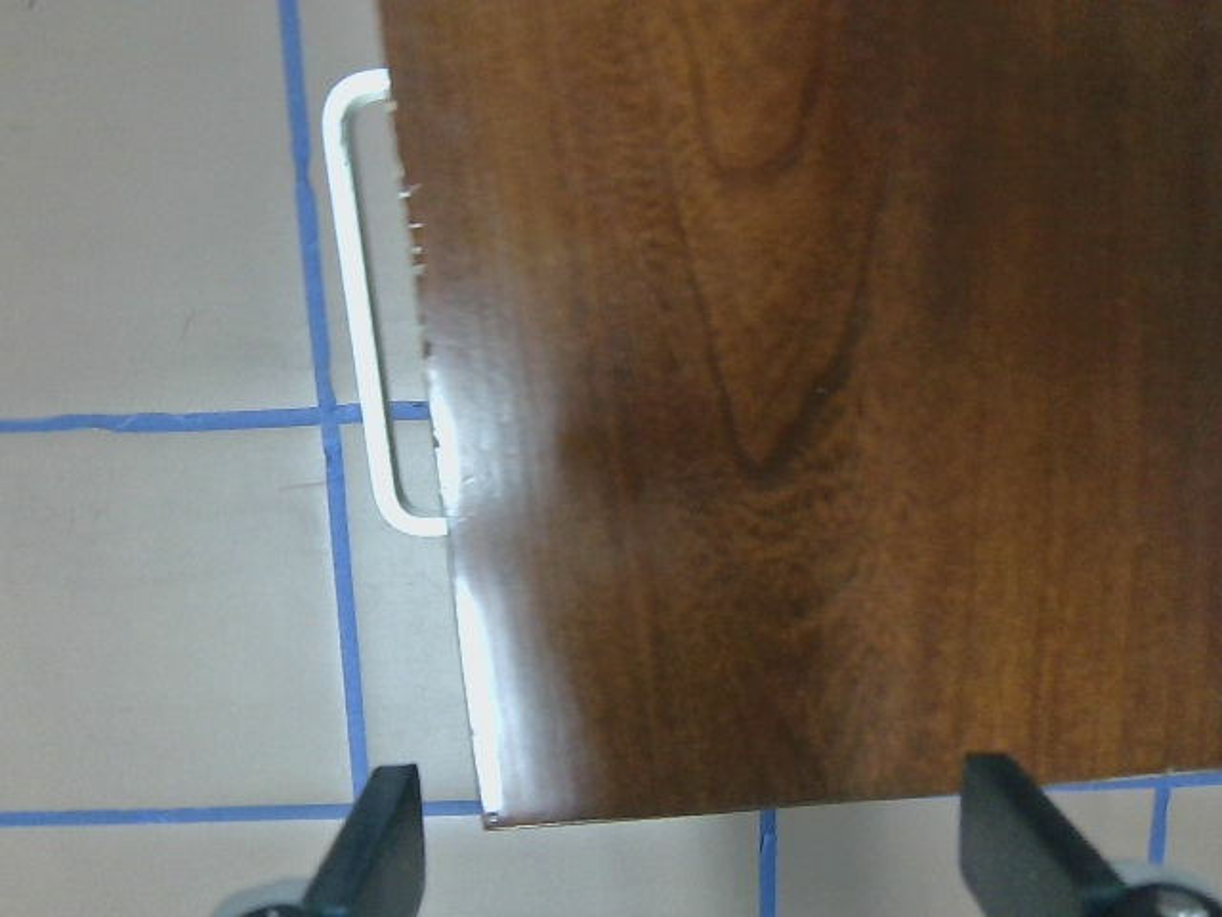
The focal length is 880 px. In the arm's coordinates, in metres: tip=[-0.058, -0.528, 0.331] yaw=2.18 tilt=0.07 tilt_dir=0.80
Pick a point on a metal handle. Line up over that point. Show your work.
Metal handle: at (346, 100)
Where the gripper would land: (650, 576)
Offset right in the image ≈ -0.107 m
Offset up in the image ≈ 0.159 m
Image right, in the arm's axes = (cos(yaw), sin(yaw)) = (cos(2.18), sin(2.18)) = (-0.572, 0.820)
Image up, in the arm's axes = (-sin(yaw), cos(yaw)) = (-0.820, -0.572)
Move = offset right × image right + offset up × image up = -0.107 × (-0.572, 0.820) + 0.159 × (-0.820, -0.572) = (-0.069, -0.179) m
New position = tip + move = (-0.058, -0.528) + (-0.069, -0.179) = (-0.127, -0.707) m
Length of the move = √((-0.069)² + (-0.179)²) = 0.192 m
Already lined up (within 0.02 m)? 0.192 ≥ 0.02, so no
